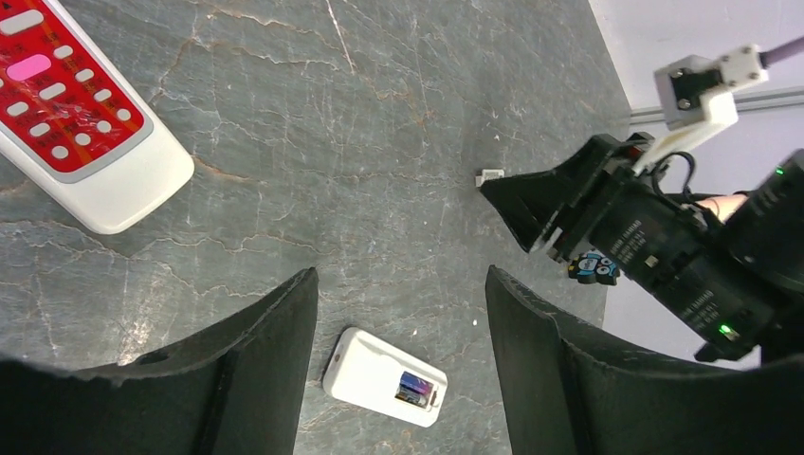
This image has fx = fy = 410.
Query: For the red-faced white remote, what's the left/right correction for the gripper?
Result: 13.1 cm to the left.
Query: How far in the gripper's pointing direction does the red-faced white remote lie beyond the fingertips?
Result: Estimated 5.5 cm.
